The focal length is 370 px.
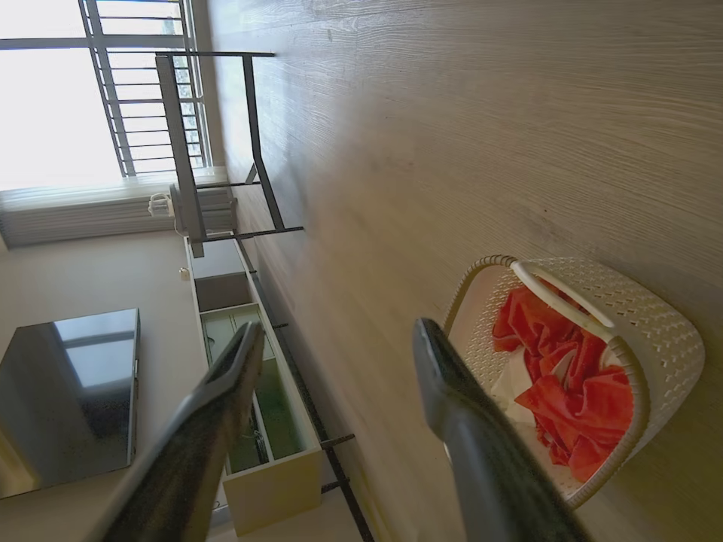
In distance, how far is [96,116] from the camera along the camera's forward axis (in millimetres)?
3221

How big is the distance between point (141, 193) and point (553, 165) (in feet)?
12.630

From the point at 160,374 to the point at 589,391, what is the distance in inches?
89.47

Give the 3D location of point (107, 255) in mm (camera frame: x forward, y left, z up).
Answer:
(3226, 2311, 139)

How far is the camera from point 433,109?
31.59 inches

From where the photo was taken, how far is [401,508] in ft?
3.962

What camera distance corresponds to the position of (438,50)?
2.497 ft

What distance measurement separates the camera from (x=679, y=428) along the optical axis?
0.422 meters

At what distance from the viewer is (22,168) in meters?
3.197

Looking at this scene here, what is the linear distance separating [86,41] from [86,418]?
3.090m

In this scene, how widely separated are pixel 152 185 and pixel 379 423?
3412 millimetres

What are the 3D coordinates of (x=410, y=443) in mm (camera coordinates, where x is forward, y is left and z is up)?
(1093, -140, -497)

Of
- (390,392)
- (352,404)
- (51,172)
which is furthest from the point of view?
(51,172)

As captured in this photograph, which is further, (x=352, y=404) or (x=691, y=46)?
(x=352, y=404)

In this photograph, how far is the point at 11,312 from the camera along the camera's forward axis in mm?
2510

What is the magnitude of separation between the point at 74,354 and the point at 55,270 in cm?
141.8

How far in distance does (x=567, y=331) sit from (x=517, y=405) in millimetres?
139

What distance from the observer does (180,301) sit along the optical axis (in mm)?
2715

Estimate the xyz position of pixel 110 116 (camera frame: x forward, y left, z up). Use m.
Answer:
(3.255, 2.317, 1.431)

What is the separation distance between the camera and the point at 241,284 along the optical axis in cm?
233.7

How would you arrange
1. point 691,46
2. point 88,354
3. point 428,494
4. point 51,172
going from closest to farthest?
1. point 691,46
2. point 428,494
3. point 88,354
4. point 51,172

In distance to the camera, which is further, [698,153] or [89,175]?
[89,175]
